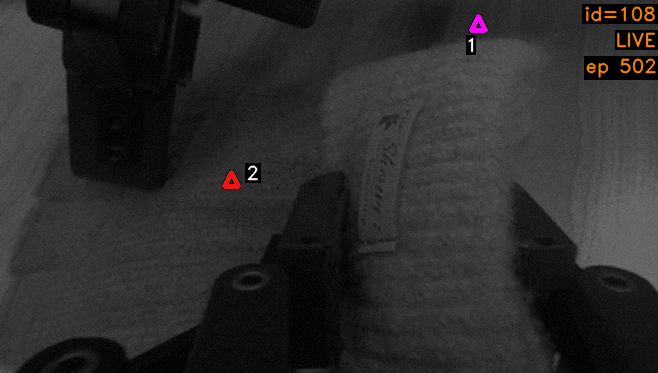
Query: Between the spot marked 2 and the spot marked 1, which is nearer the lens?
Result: the spot marked 2
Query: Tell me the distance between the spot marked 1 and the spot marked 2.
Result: 10.3 cm
